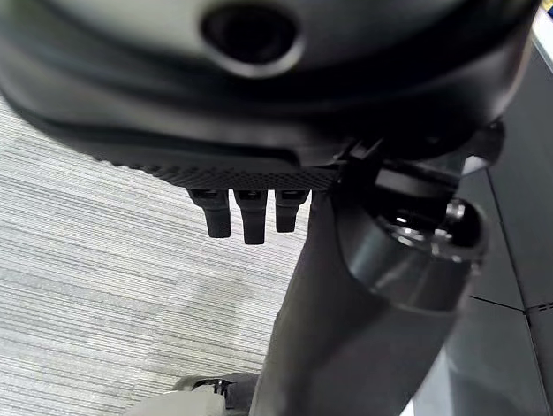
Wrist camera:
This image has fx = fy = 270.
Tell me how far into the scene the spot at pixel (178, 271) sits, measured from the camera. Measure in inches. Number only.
24.0

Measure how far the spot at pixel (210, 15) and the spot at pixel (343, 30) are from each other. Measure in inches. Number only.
0.9

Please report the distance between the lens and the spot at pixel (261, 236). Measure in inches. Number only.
7.1

